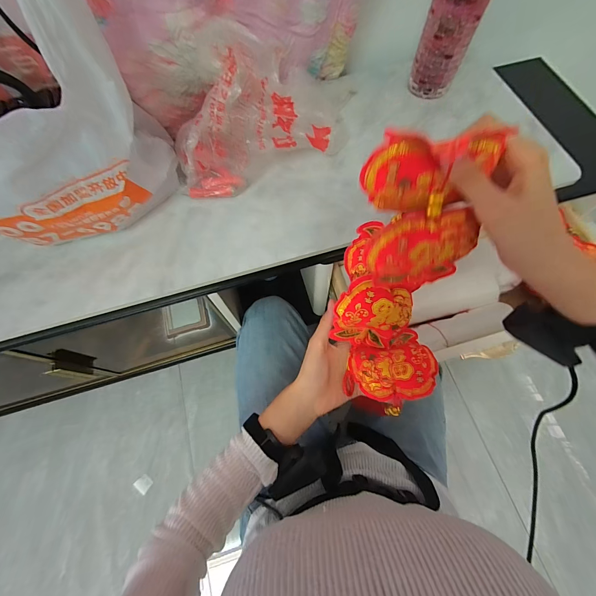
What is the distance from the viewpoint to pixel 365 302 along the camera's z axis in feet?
1.04

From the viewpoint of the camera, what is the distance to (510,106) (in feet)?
1.61

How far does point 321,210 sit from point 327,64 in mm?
273

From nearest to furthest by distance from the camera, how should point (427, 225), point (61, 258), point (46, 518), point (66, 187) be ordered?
point (427, 225) → point (66, 187) → point (61, 258) → point (46, 518)

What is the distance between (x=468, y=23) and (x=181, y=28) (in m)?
0.39

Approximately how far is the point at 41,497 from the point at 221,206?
2.996 feet

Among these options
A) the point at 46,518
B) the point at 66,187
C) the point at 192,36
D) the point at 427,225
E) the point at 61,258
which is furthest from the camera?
the point at 46,518

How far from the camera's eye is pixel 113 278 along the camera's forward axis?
39.1cm

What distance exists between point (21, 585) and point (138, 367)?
1.960 feet

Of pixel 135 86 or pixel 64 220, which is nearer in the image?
pixel 64 220

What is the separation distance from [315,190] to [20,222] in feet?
1.19

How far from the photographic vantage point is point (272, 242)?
0.41 m

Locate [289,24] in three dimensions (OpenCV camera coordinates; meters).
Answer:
(-0.012, -0.370, 0.393)

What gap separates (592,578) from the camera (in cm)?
66.9

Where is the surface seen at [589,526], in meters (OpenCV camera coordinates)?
(0.690, 0.539, 0.687)

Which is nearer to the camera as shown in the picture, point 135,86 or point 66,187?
point 66,187

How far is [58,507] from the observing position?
74.6cm

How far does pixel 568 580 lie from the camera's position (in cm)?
68.7

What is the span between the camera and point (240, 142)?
1.256ft

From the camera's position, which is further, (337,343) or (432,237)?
(337,343)

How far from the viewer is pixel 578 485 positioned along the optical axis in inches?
27.93

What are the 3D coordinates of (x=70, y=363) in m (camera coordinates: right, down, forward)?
(-0.417, 0.120, 0.532)

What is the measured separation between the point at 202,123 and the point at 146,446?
2.694 feet
